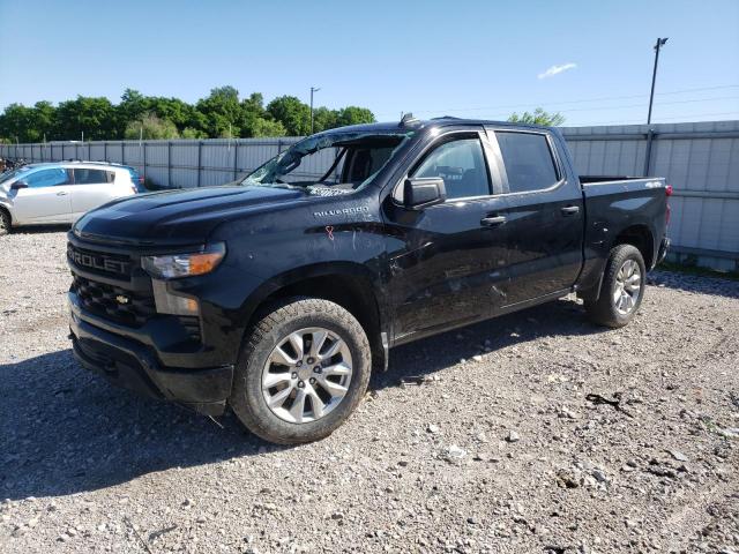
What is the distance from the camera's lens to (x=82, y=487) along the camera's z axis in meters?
3.12

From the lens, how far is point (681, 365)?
492 cm

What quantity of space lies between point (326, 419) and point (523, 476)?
1156 millimetres

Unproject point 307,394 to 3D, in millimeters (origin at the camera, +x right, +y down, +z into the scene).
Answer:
(-358, 680, 3453)

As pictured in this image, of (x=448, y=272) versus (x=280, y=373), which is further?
(x=448, y=272)

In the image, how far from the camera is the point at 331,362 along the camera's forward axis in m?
3.55

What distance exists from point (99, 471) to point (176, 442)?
452mm

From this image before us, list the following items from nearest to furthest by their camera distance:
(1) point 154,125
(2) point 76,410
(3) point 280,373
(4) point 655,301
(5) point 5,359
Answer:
(3) point 280,373 → (2) point 76,410 → (5) point 5,359 → (4) point 655,301 → (1) point 154,125

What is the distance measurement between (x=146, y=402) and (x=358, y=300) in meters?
1.67

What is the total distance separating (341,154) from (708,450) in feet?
10.5

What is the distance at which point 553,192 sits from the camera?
4891 mm

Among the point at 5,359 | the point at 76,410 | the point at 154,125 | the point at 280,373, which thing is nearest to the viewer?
the point at 280,373

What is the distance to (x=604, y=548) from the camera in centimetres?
260

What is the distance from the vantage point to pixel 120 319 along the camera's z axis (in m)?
3.33

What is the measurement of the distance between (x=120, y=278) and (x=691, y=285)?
779 centimetres

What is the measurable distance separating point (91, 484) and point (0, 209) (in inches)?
443

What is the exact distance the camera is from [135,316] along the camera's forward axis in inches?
128

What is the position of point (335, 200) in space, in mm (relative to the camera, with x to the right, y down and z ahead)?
(-205, -463, 3592)

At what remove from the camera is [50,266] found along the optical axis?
9008 mm

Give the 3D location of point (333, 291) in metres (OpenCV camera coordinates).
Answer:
(-0.23, 0.09, 3.75)

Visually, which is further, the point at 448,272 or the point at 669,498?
the point at 448,272

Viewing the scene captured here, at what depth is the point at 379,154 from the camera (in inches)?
168

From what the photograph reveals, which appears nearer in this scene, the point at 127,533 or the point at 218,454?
the point at 127,533
